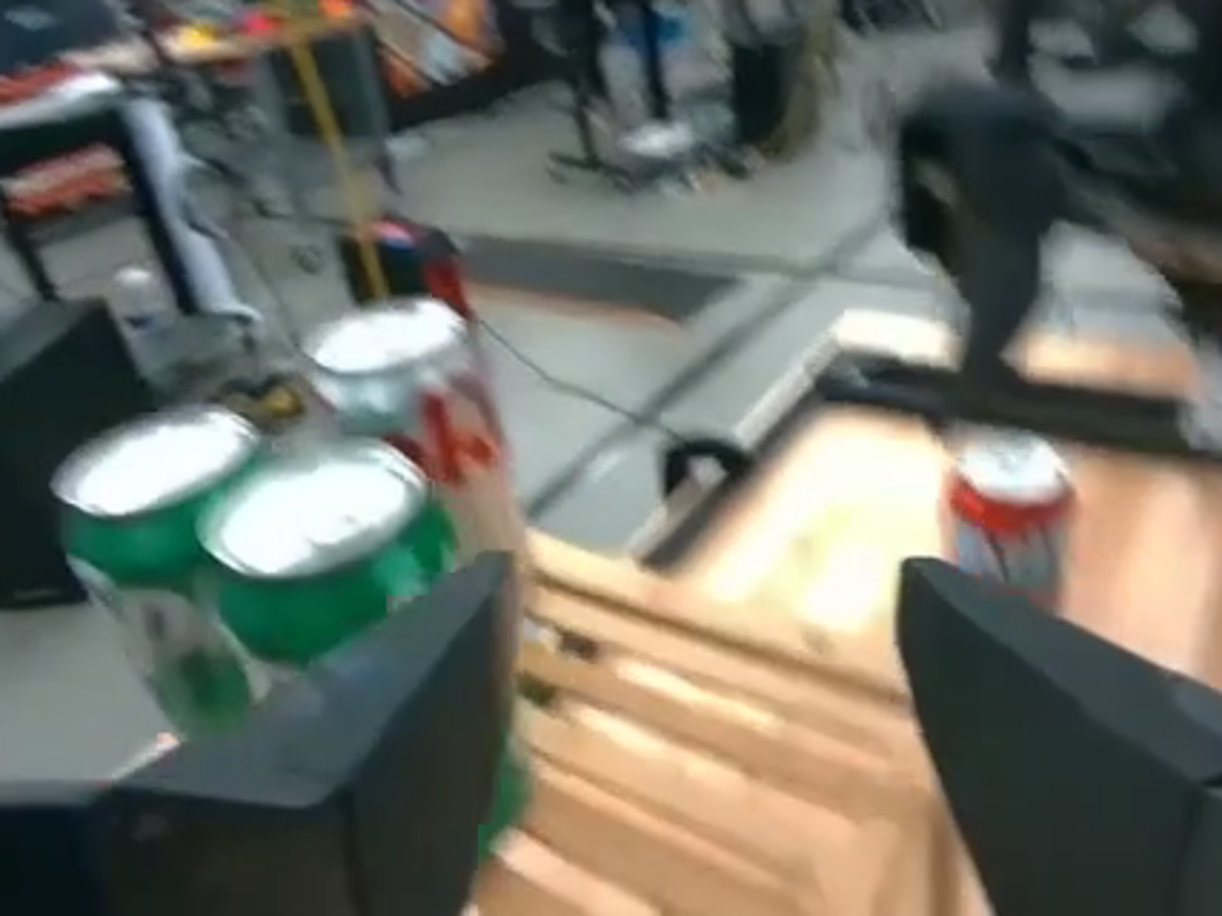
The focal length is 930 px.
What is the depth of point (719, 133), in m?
4.664
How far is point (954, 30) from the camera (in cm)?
570.0
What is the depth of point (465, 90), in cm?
564.3
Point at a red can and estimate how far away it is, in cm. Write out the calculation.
Pixel: (1005, 490)
Edges: (944, 509), (1069, 525)
Span in pixels = √((1069 - 944)² + (525 - 509)²) = 126 px
True span ≈ 6.2 cm
Distance from the camera = focal length · true span / span in pixels = 930 · 6.2 / 126 = 45.8 cm
